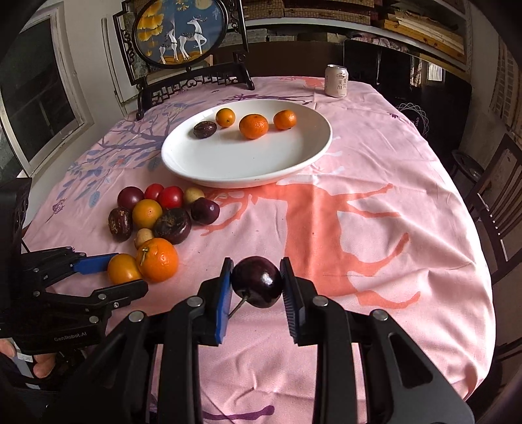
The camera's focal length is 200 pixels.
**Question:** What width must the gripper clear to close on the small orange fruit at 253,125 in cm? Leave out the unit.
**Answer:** 4.4

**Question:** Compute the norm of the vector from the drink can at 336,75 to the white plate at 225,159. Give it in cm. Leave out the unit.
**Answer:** 39.7

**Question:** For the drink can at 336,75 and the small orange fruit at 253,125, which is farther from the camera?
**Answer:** drink can

